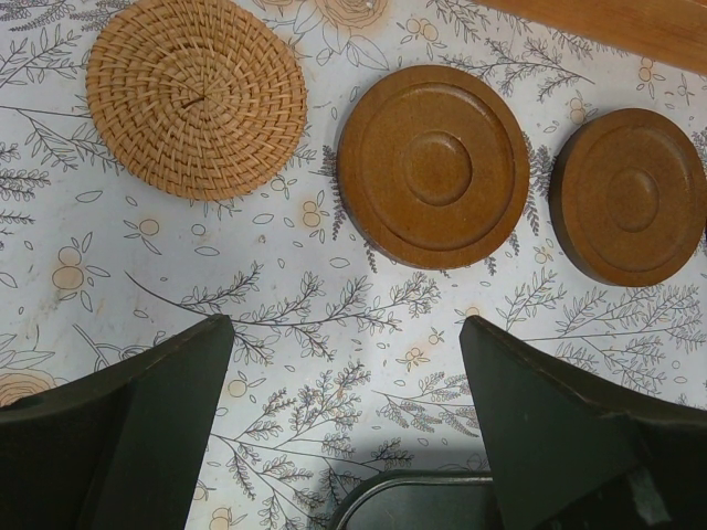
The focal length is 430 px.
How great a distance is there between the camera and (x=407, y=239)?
0.737 ft

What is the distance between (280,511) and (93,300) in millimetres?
140

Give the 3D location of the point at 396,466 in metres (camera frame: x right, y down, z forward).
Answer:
(0.022, 0.108, 0.236)

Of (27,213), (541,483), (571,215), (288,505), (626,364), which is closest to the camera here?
(541,483)

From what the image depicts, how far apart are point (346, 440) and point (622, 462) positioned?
183 mm

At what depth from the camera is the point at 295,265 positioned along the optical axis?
0.221m

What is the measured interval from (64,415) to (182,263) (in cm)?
14.9

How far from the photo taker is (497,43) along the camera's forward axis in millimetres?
247

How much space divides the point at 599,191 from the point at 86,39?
11.14 inches

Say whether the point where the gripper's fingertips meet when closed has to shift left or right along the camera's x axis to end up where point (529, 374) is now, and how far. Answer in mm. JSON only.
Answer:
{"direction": "right", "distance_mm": 42}

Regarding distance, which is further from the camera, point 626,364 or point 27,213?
point 626,364

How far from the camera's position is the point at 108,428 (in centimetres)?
7.6

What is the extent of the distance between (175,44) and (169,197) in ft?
0.232

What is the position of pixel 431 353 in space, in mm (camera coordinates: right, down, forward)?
(42, 46, 240)

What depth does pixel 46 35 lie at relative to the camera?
7.55 inches

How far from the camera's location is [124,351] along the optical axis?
201 millimetres

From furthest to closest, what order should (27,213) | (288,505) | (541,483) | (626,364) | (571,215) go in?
(626,364) → (571,215) → (288,505) → (27,213) → (541,483)

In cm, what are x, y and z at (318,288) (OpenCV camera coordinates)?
(-1.9, 0.9, 22.4)

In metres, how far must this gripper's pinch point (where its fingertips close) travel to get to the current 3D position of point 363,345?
0.084

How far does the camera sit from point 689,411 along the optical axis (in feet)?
0.227

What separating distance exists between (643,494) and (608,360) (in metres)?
0.242

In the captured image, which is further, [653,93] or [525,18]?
[653,93]

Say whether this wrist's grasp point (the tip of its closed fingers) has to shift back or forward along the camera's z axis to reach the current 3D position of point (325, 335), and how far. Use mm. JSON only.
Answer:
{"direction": "forward", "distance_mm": 76}

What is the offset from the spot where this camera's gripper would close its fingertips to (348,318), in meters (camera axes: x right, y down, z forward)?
(0.000, 0.007, 0.079)

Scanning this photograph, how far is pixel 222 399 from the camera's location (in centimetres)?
21.3

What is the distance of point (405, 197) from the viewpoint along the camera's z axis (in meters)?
0.226

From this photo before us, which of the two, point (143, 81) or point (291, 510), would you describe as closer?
point (143, 81)
